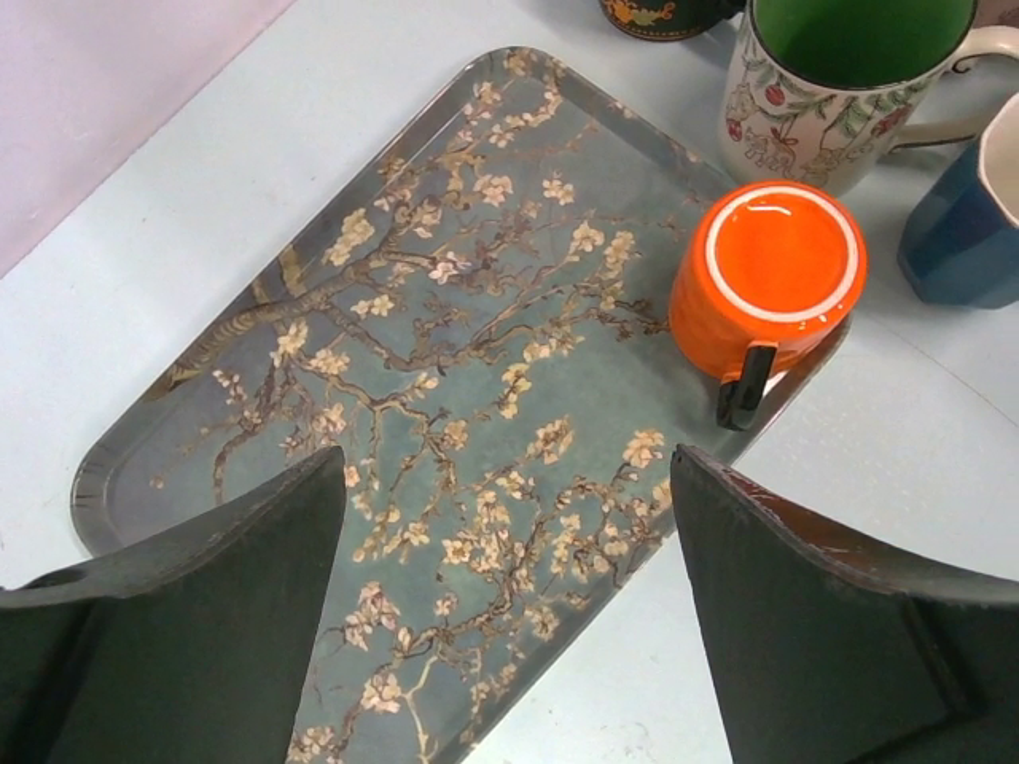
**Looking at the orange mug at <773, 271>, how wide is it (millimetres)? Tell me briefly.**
78 millimetres or so.

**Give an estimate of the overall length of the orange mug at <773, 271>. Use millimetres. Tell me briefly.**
Somewhere around 112 millimetres.

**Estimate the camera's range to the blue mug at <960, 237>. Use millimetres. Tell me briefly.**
That's 295 millimetres.

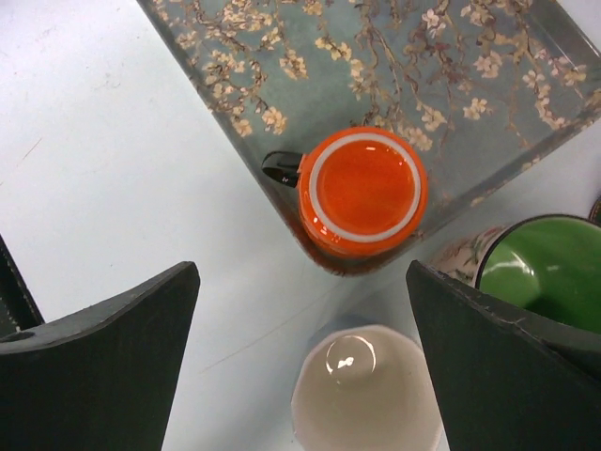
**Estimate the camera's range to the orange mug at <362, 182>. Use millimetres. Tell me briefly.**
That's 236 millimetres.

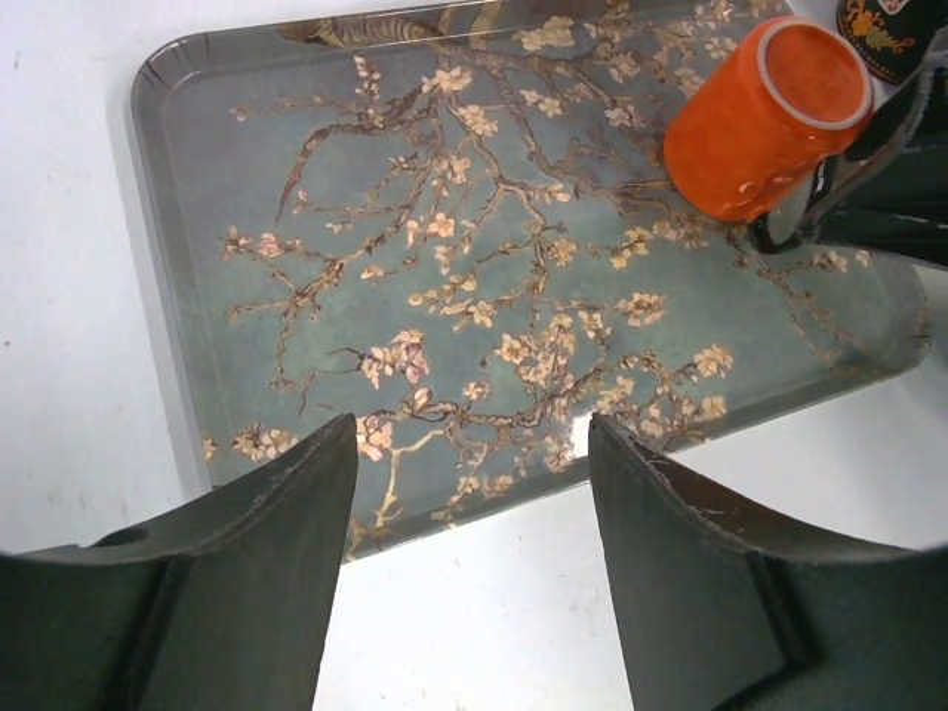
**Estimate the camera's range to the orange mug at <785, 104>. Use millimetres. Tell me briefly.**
That's 295 millimetres.

